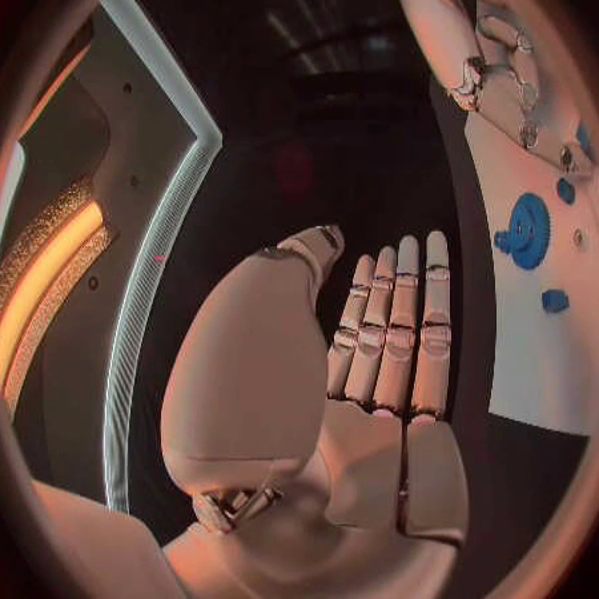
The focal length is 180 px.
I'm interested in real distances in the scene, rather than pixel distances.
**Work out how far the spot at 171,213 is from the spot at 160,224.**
The distance is about 9.8 centimeters.

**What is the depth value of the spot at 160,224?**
I'd estimate 97.0 centimeters.

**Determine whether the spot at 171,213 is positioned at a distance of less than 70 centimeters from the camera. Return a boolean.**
False

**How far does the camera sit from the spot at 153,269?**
Somewhere near 96.0 centimeters.

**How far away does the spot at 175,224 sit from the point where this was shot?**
About 104.6 centimeters from the camera.

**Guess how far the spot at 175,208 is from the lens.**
It's 103.4 centimeters away.

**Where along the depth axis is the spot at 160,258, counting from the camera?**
Its depth is about 98.9 centimeters.

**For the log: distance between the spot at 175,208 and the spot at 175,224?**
Around 9.4 centimeters, point to point.

